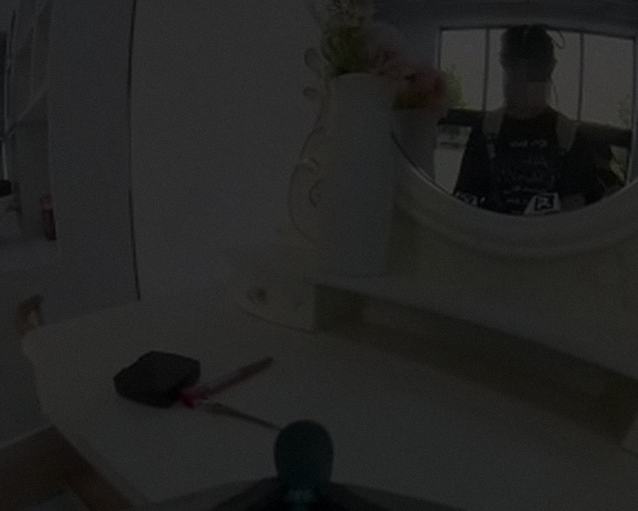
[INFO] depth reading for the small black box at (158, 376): 281 mm
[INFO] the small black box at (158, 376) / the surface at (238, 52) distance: 641 mm
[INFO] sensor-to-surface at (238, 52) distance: 645 mm
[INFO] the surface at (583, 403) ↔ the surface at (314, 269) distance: 374 mm
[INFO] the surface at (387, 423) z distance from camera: 272 mm
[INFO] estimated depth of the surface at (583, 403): 308 mm
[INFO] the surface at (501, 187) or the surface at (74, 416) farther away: the surface at (501, 187)
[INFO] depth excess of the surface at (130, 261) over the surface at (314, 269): 619 mm
